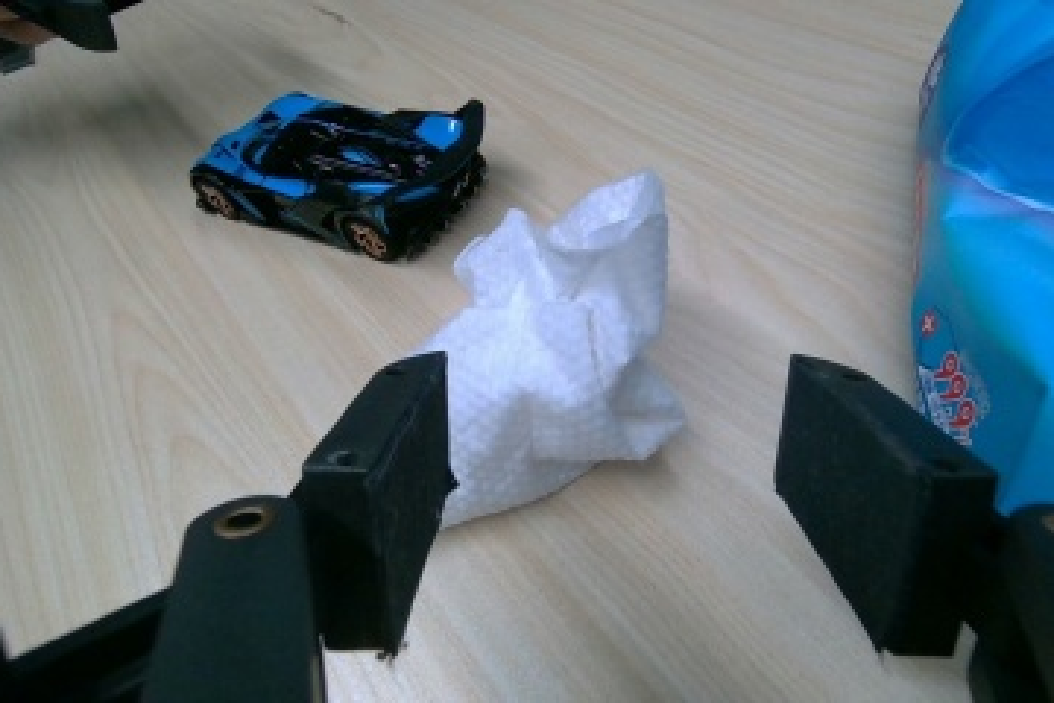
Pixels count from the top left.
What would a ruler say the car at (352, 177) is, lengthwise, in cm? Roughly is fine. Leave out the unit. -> 13
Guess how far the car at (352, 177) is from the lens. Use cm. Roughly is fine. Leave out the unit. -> 25
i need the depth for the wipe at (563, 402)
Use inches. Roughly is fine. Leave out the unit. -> 6
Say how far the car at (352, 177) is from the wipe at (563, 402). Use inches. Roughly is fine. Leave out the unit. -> 6
